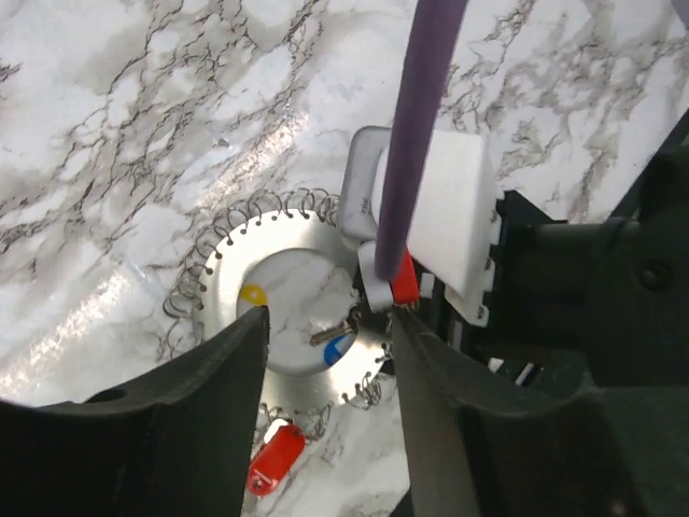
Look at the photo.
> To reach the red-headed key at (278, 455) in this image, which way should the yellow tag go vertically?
down
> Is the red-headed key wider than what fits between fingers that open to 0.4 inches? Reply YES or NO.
YES
